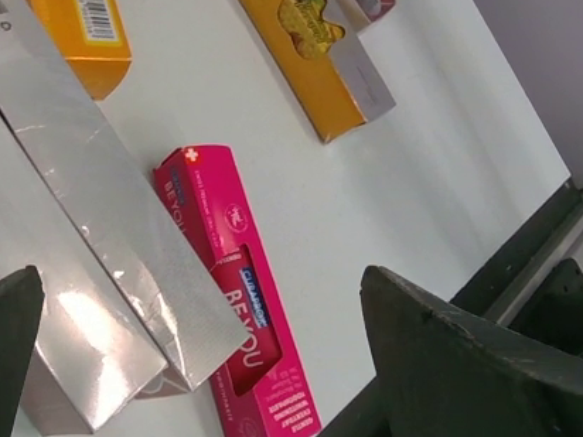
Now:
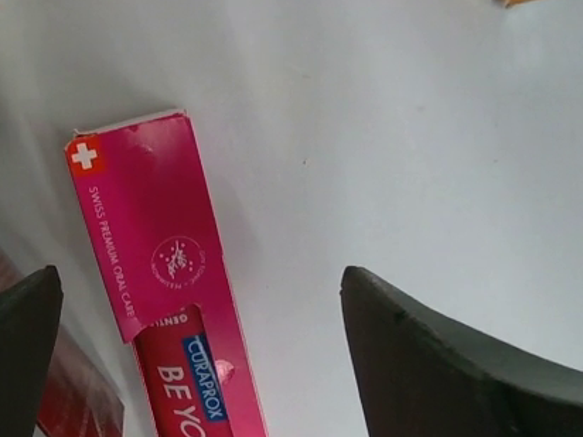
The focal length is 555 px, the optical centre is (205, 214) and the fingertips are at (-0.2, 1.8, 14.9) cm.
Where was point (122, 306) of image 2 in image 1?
[212, 240]
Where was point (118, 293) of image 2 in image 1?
[209, 232]
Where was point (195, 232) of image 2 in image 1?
[241, 204]
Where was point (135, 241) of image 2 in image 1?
[216, 202]
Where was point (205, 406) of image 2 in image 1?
[256, 316]
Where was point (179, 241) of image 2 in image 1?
[235, 206]
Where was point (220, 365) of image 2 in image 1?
[262, 286]
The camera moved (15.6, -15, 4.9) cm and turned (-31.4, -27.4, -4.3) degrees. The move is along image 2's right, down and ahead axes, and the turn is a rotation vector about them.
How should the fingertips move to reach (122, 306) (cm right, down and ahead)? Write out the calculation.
Same point in image 1: (212, 240)
Lens distortion: small
Without the rotation = (212, 240) rotated by (31.4, 27.4, 4.3) degrees = (546, -105)
Parallax in x = 546 - 122 = 424 px
Pixels from centre = 546 - 205 = 341 px
Depth = (focal length × move right - pixels from centre × move ahead) / parallax = (555 × 15.6 - 341 × 4.9) / 424 = (8658 - 1670.9) / 424 = 6987.1 / 424 = 16.5 cm
Right of the camera = (x - centre x) × depth / focal length = (122 - 205) × 16.5 / 555 = -2.5 cm
Down from the camera = (y - centre y) × depth / focal length = (306 - 214) × 16.5 / 555 = 2.7 cm
From the fingertips = (right, down, depth) - fingertips = (-2.5, 2.7, 16.5) - (-0.2, 1.8, 14.9) = (-2.3, 0.9, 1.6) cm
Between the fingers? maybe
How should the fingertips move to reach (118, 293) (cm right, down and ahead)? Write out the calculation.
Same point in image 1: (209, 232)
Lens distortion: small
Without the rotation = (209, 232) rotated by (31.4, 27.4, 4.3) degrees = (544, -117)
Parallax in x = 544 - 118 = 426 px
Pixels from centre = 544 - 205 = 339 px
Depth = (focal length × move right - pixels from centre × move ahead) / parallax = (555 × 15.6 - 339 × 4.9) / 426 = (8658 - 1661.1) / 426 = 6996.9 / 426 = 16.4 cm
Right of the camera = (x - centre x) × depth / focal length = (118 - 205) × 16.4 / 555 = -2.6 cm
Down from the camera = (y - centre y) × depth / focal length = (293 - 214) × 16.4 / 555 = 2.3 cm
From the fingertips = (right, down, depth) - fingertips = (-2.6, 2.3, 16.4) - (-0.2, 1.8, 14.9) = (-2.4, 0.5, 1.5) cm
Between the fingers? maybe
